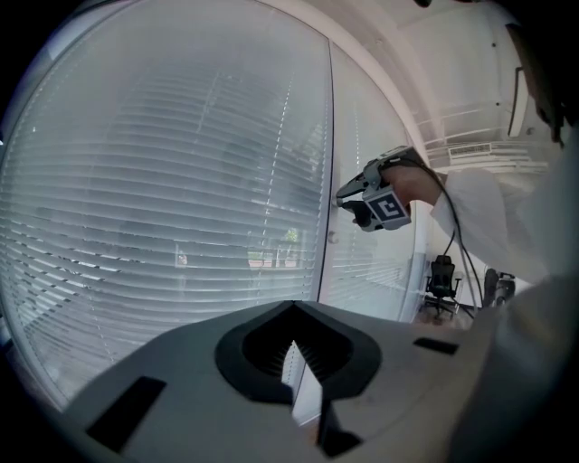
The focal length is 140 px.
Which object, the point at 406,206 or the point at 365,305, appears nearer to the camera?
the point at 406,206

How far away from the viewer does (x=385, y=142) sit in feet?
2.146

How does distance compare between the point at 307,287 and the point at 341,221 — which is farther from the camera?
the point at 341,221

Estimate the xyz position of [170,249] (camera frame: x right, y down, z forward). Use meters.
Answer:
(-0.216, 0.029, 0.197)

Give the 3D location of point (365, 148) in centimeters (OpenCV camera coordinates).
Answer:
(33.6, -37.8, 51.1)

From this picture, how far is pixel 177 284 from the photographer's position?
0.202 metres

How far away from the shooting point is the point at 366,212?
0.281 metres

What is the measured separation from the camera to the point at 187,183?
20.8cm

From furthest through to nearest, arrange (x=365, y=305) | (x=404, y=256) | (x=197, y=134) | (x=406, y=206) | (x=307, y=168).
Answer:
(x=404, y=256), (x=365, y=305), (x=307, y=168), (x=197, y=134), (x=406, y=206)

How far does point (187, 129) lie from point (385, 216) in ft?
1.312

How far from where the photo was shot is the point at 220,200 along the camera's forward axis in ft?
0.791

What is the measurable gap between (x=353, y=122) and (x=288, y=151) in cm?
42.2

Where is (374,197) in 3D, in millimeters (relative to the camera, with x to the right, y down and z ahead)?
(124, -52, 181)

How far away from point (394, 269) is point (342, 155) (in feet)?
2.489

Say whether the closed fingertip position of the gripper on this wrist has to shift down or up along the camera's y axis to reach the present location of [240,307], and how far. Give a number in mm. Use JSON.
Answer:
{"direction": "down", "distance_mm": 110}

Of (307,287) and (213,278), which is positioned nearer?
(213,278)

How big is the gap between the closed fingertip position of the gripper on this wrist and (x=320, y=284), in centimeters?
28.1

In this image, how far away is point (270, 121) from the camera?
0.282m

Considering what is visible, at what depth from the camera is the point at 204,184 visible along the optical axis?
224 mm

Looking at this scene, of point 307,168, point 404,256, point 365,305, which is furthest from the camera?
point 404,256

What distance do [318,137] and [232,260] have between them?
1.355 ft

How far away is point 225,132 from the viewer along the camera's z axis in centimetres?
23.4

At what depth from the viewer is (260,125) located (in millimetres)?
270

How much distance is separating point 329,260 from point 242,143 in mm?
366

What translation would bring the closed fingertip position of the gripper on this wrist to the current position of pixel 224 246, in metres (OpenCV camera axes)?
(-0.137, -0.027, 0.139)

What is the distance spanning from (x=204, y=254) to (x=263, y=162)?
0.229 metres

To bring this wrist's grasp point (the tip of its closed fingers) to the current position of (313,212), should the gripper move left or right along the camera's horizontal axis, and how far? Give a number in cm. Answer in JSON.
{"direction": "right", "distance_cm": 5.1}
